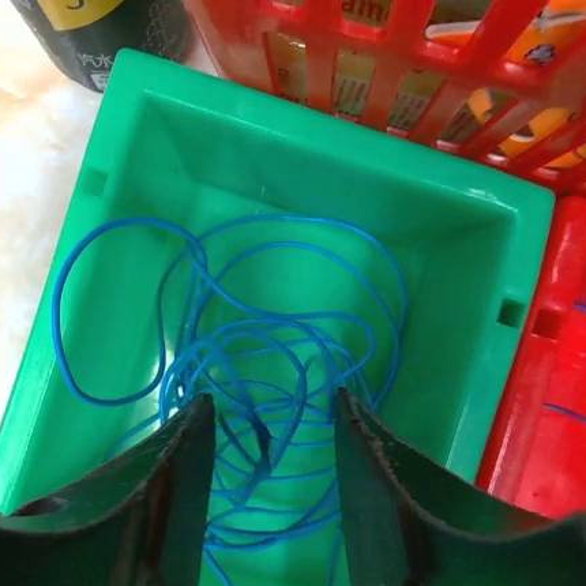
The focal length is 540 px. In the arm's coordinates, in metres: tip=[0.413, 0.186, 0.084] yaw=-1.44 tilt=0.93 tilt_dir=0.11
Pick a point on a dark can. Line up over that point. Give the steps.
Dark can: pixel (81, 33)
Where the gripper would land: (272, 392)
Offset right in the picture ≈ -0.061 m
Offset up in the picture ≈ 0.113 m
Picture right, in the arm's axes = (cos(yaw), sin(yaw)) = (cos(-1.44), sin(-1.44)) = (0.130, -0.991)
Picture up, in the arm's axes = (-sin(yaw), cos(yaw)) = (0.991, 0.130)
Move = offset right * picture right + offset up * picture up = -0.061 * (0.130, -0.991) + 0.113 * (0.991, 0.130) = (0.104, 0.075) m
New position = tip + move = (0.413, 0.186) + (0.104, 0.075) = (0.517, 0.261) m
Length of the move = sqrt(0.104^2 + 0.075^2) = 0.128 m
Lined up before moving (within 0.02 m)? 0.128 >= 0.02, so no
